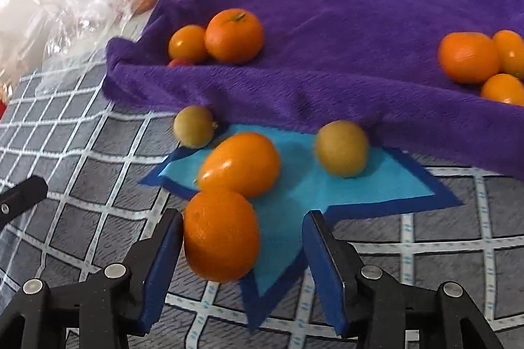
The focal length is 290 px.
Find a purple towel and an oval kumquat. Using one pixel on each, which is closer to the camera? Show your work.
Purple towel: at (353, 12), depth ~ 21.0 cm
Oval kumquat: at (239, 165), depth ~ 12.7 cm
Compare the depths: 12.7 < 21.0
Closer to the camera: oval kumquat
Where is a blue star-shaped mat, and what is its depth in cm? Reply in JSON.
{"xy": [311, 194], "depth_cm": 13.6}
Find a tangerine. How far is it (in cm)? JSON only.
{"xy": [221, 234], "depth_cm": 9.7}
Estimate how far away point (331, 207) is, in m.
0.13
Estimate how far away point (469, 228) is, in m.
0.10
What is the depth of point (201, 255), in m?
0.10
